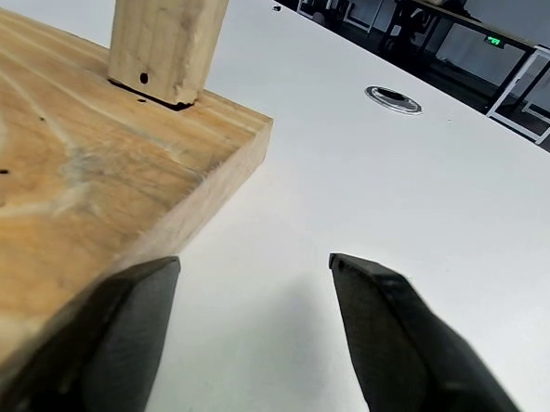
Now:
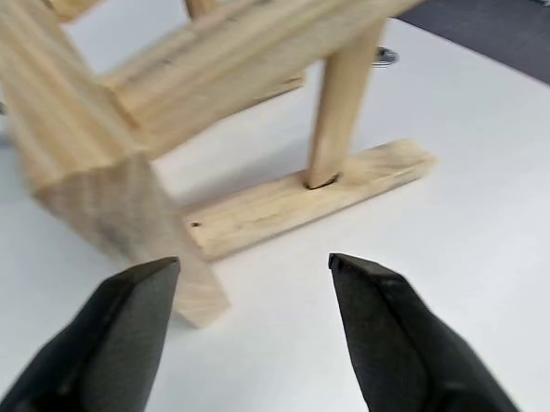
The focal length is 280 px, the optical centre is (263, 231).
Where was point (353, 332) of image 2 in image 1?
on the gripper
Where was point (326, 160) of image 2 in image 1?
moved
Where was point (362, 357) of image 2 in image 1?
on the gripper
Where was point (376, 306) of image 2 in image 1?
on the gripper
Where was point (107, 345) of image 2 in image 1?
on the gripper
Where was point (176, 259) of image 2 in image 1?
on the gripper
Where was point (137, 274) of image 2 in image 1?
on the gripper
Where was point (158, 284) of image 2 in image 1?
on the gripper
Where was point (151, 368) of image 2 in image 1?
on the gripper
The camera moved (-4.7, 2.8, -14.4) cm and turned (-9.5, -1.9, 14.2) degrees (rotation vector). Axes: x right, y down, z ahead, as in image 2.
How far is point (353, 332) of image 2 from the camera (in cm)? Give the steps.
Same point in image 1: it moves with the camera, so can't triangulate
Depth ≈ 8.3 cm
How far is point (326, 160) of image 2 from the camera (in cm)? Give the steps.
Same point in image 1: it moved, so can't triangulate
Depth ≈ 20.2 cm
